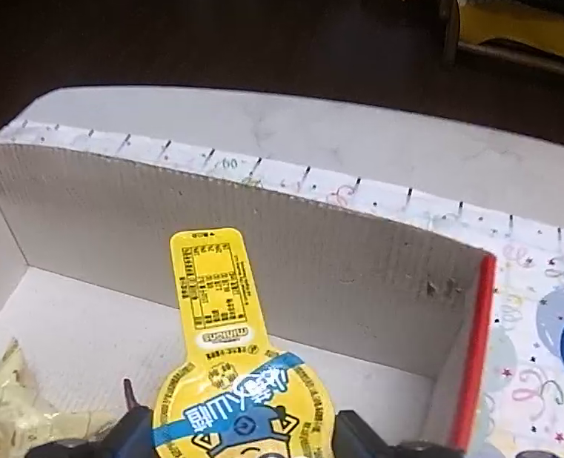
[request] For this image, determine the depth of the box at (259, 224). I need it in centimetres.
[reply] 25.5
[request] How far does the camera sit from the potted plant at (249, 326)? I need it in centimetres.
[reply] potted plant not found
[request] Give the pixel coordinates of the pale yellow bag.
[reply] (14, 410)
[request] Where in the image can you see a yellow cartoon-print pouch?
[reply] (251, 454)
